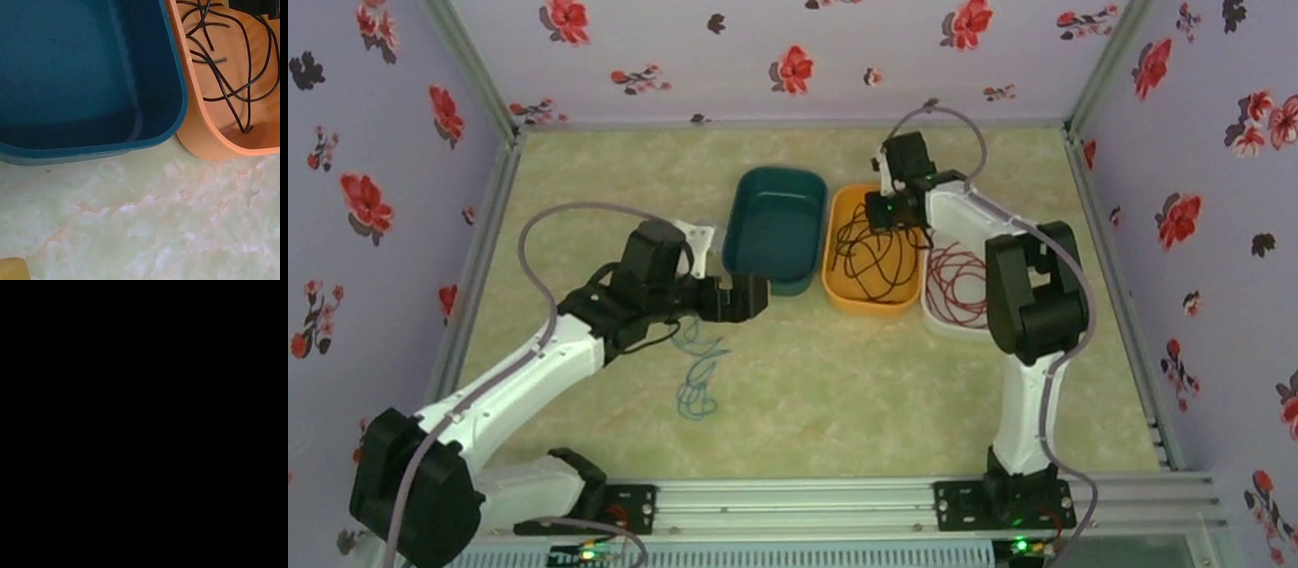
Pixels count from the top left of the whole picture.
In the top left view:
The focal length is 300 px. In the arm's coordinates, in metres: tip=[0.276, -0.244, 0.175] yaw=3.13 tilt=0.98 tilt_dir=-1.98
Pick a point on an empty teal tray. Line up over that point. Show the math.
Empty teal tray: pixel (52, 71)
Going straight down, the gripper lands at: (72, 265)
Error right in the picture ≈ -0.039 m
Error up in the picture ≈ 0.156 m
Picture right, in the arm's axes = (cos(yaw), sin(yaw)) = (cos(3.13), sin(3.13)) = (-1.000, 0.012)
Picture up, in the arm's axes = (-sin(yaw), cos(yaw)) = (-0.012, -1.000)
Move = error right × picture right + error up × picture up = -0.039 × (-1.000, 0.012) + 0.156 × (-0.012, -1.000) = (0.037, -0.156) m
Goal = tip + move = (0.276, -0.244) + (0.037, -0.156) = (0.313, -0.400) m
Distance to move = √(0.037² + (-0.156)²) = 0.160 m
Lined up before the move (within 0.02 m)? 0.160 ≥ 0.02, so no
